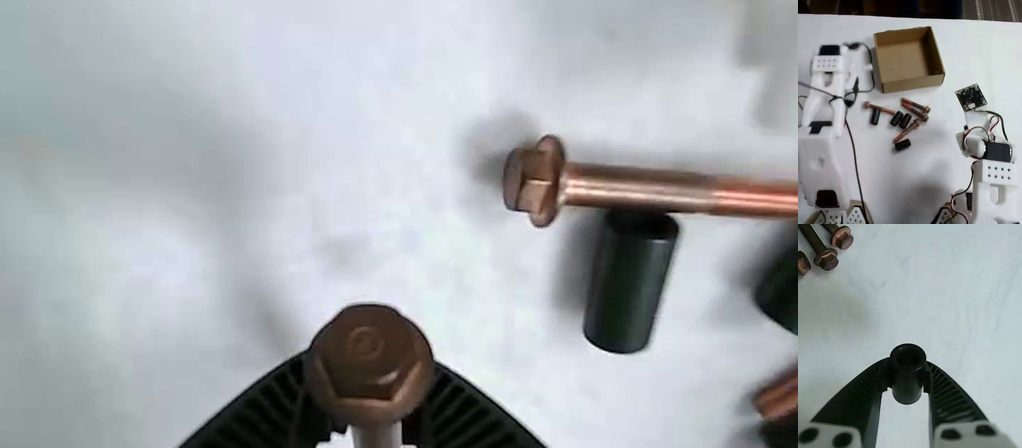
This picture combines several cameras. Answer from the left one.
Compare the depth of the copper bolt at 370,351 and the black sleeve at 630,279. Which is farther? The black sleeve, by depth.
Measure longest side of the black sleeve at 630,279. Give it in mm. Estimated 38 millimetres.
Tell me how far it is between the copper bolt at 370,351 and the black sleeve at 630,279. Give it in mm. My estimate is 79 millimetres.
